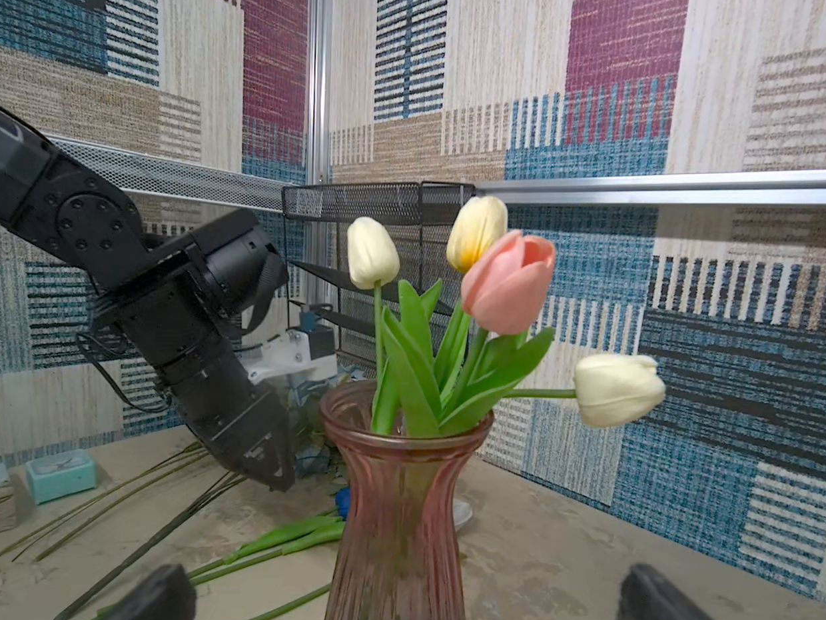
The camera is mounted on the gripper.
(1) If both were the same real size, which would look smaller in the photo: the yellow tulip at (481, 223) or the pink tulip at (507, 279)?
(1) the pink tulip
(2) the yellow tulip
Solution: (2)
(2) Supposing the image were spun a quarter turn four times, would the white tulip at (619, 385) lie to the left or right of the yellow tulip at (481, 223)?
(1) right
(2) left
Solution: (1)
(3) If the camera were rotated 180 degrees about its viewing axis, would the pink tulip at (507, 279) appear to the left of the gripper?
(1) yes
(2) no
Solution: (1)
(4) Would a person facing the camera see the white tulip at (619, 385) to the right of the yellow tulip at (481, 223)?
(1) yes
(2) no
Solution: (2)
